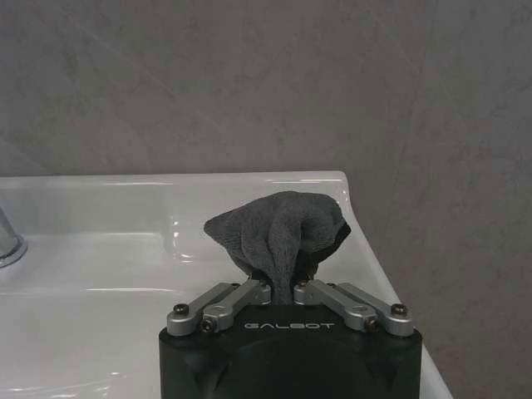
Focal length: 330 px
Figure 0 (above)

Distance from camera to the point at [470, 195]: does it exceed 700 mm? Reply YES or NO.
NO
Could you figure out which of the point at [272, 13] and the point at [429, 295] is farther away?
the point at [429, 295]
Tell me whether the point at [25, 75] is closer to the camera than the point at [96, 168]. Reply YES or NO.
YES
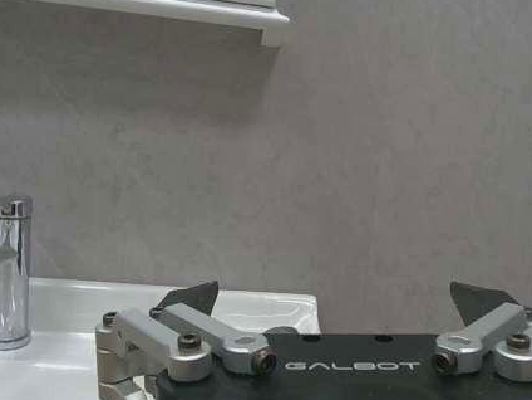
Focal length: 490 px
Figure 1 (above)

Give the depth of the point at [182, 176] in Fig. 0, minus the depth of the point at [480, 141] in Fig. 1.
-349 mm
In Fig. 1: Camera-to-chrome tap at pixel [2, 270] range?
approx. 637 mm
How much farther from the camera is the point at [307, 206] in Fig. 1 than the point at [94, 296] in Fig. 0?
411 mm
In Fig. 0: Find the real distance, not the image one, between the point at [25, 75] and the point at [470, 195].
approx. 566 mm
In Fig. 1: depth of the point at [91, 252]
approx. 727 mm
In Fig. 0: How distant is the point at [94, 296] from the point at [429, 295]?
approx. 510 mm
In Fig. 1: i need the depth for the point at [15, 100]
approx. 703 mm
